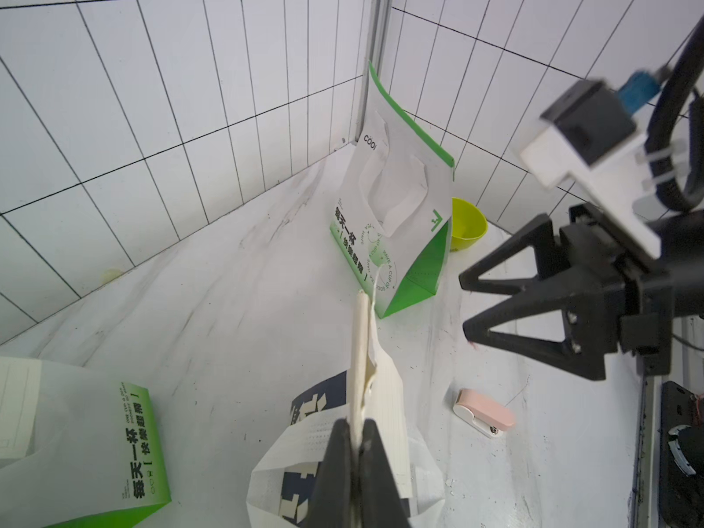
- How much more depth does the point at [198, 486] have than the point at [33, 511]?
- 12.7 centimeters
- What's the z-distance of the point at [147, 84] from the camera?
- 36.6 centimeters
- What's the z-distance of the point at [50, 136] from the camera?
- 32.0 centimeters
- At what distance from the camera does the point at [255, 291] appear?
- 45.5 centimeters
